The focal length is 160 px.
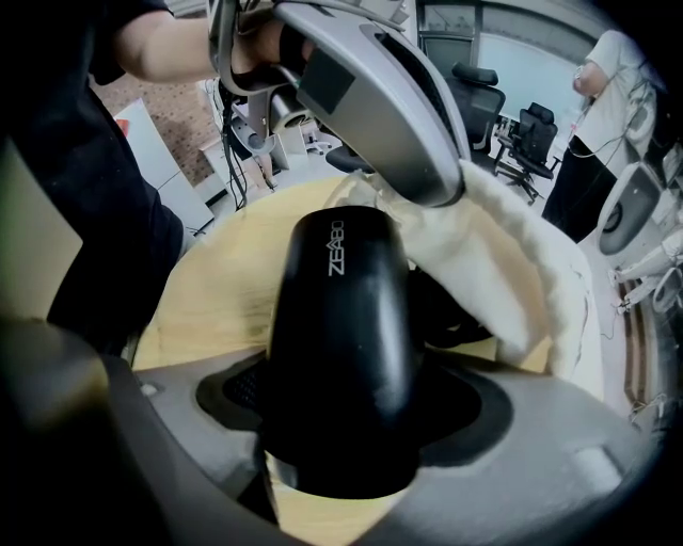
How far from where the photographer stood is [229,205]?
5.164 feet

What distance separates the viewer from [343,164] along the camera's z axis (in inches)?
34.82

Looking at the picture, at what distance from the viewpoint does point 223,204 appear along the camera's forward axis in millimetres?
1609

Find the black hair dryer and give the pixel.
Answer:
(339, 310)

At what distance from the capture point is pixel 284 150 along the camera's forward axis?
5.543ft

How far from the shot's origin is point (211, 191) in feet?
5.100
